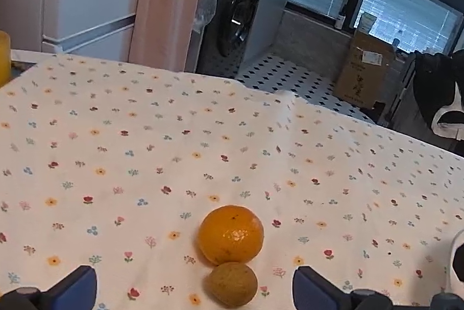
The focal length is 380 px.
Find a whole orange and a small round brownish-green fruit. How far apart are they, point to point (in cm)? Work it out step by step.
Whole orange: at (232, 233), depth ≈ 22.0 cm
Small round brownish-green fruit: at (232, 284), depth ≈ 20.0 cm
Difference across the image ≈ 2.5 cm
Depth difference = 22.0 - 20.0 = 2.0 cm
Straight-line distance = √(difference across the image² + depth difference²) = √(2.5² + 2.0²) = 3.2 cm
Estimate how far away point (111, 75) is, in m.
0.395
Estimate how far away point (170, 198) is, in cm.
27.0
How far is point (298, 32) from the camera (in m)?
2.530
